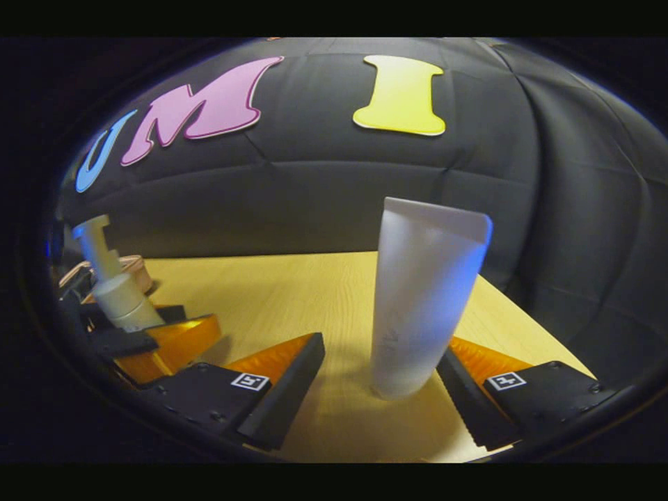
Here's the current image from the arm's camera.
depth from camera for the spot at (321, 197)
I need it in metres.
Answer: 0.36 m
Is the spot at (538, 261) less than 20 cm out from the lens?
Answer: No
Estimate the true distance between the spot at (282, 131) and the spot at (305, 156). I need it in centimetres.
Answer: 7 cm
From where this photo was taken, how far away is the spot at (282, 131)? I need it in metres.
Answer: 0.29 m
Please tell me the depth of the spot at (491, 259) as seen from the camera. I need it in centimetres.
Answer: 42 cm
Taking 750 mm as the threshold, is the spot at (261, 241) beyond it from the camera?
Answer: No
